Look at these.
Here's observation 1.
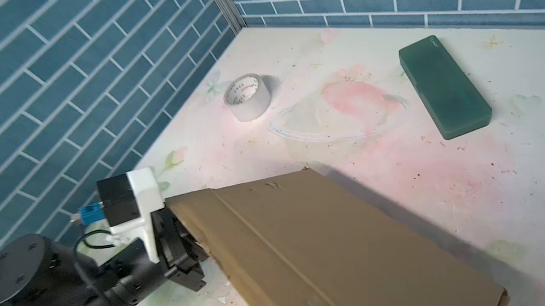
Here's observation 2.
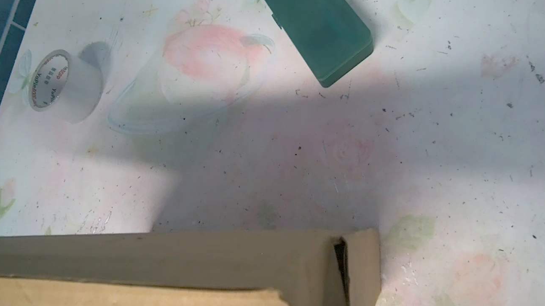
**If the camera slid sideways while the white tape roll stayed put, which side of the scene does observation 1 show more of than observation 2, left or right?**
Left.

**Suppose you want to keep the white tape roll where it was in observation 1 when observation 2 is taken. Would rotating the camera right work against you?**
Yes.

